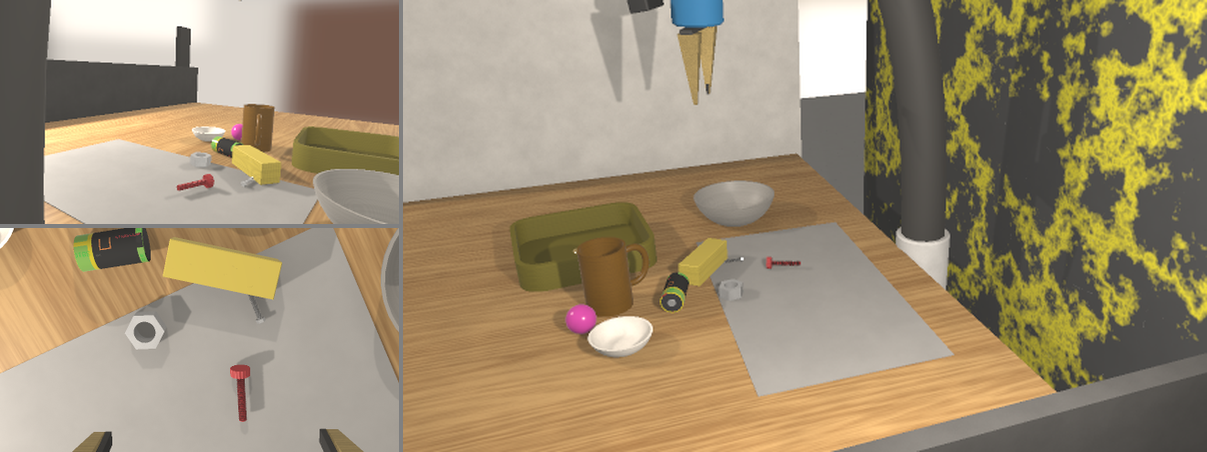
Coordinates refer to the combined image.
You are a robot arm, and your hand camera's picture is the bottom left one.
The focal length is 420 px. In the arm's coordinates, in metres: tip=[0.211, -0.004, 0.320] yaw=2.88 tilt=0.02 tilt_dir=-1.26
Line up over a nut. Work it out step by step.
Nut: pixel (141, 340)
Going straight down, the gripper lands at: (217, 285)
Gap right in the image ≈ -0.074 m
Gap up in the image ≈ -0.050 m
Image right, in the arm's axes = (cos(yaw), sin(yaw)) = (cos(2.88), sin(2.88)) = (-0.966, 0.259)
Image up, in the arm's axes = (-sin(yaw), cos(yaw)) = (-0.259, -0.966)
Move = gap right × image right + gap up × image up = -0.074 × (-0.966, 0.259) + (-0.050) × (-0.259, -0.966) = (0.084, 0.029) m
Goal = tip + move = (0.211, -0.004) + (0.084, 0.029) = (0.295, 0.025) m
Distance to move = √(0.084² + 0.029²) = 0.089 m
Lined up before the move (within 0.02 m)? 0.089 ≥ 0.02, so no
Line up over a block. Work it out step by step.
Block: pixel (222, 267)
Going straight down, the gripper lands at: (217, 285)
Gap right in the image ≈ 0.004 m
Gap up in the image ≈ 0.021 m
Image right, in the arm's axes = (cos(yaw), sin(yaw)) = (cos(2.88), sin(2.88)) = (-0.966, 0.259)
Image up, in the arm's axes = (-sin(yaw), cos(yaw)) = (-0.259, -0.966)
Move = gap right × image right + gap up × image up = 0.004 × (-0.966, 0.259) + 0.021 × (-0.259, -0.966) = (-0.009, -0.019) m
Goal = tip + move = (0.211, -0.004) + (-0.009, -0.019) = (0.202, -0.023) m
Distance to move = √((-0.009)² + (-0.019)²) = 0.021 m
Lined up before the move (within 0.02 m)? 0.021 ≥ 0.02, so no
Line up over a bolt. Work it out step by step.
Bolt: pixel (256, 310)
Going straight down, the gripper lands at: (217, 285)
Gap right in the image ≈ 0.036 m
Gap up in the image ≈ -0.023 m
Image right, in the arm's axes = (cos(yaw), sin(yaw)) = (cos(2.88), sin(2.88)) = (-0.966, 0.259)
Image up, in the arm's axes = (-sin(yaw), cos(yaw)) = (-0.259, -0.966)
Move = gap right × image right + gap up × image up = 0.036 × (-0.966, 0.259) + (-0.023) × (-0.259, -0.966) = (-0.029, 0.032) m
Goal = tip + move = (0.211, -0.004) + (-0.029, 0.032) = (0.182, 0.028) m
Distance to move = √((-0.029)² + 0.032²) = 0.043 m
Lined up before the move (within 0.02 m)? 0.043 ≥ 0.02, so no
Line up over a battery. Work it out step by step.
Battery: pixel (111, 248)
Going straight down, the gripper lands at: (217, 285)
Gap right in the image ≈ -0.091 m
Gap up in the image ≈ 0.039 m
Image right, in the arm's axes = (cos(yaw), sin(yaw)) = (cos(2.88), sin(2.88)) = (-0.966, 0.259)
Image up, in the arm's axes = (-sin(yaw), cos(yaw)) = (-0.259, -0.966)
Move = gap right × image right + gap up × image up = -0.091 × (-0.966, 0.259) + 0.039 × (-0.259, -0.966) = (0.078, -0.061) m
Goal = tip + move = (0.211, -0.004) + (0.078, -0.061) = (0.289, -0.065) m
Distance to move = √(0.078² + (-0.061)²) = 0.099 m
Lined up before the move (within 0.02 m)? 0.099 ≥ 0.02, so no
